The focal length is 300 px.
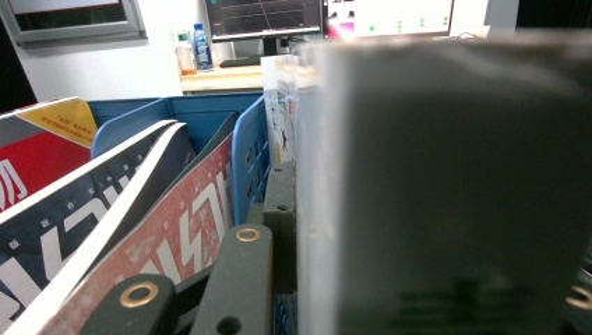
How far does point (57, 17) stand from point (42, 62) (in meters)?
0.227

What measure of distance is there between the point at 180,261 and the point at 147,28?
142.7 cm

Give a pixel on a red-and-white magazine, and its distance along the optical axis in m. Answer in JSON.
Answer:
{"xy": [175, 231], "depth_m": 0.114}

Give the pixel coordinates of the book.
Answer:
(446, 210)

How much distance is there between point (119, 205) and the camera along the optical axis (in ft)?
0.351

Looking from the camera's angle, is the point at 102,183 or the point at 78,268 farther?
the point at 102,183

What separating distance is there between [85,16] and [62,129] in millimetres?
1416

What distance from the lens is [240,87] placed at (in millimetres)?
1304

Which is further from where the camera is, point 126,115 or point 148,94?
point 148,94

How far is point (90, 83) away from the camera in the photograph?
4.567 feet

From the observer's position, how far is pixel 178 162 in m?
0.186

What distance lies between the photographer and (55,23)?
1.308 meters

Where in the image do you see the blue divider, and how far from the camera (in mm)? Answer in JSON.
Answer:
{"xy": [252, 161], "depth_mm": 180}

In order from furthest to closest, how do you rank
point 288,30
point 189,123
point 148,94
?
1. point 288,30
2. point 148,94
3. point 189,123

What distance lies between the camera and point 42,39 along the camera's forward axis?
1.337 metres

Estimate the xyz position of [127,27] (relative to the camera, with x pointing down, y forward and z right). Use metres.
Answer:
(-0.591, 1.268, -0.704)

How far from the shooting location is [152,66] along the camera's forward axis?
132.8cm

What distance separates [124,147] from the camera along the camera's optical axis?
0.177m

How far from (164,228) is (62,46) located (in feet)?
5.506

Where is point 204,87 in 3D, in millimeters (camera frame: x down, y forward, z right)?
(-354, 1338, -399)
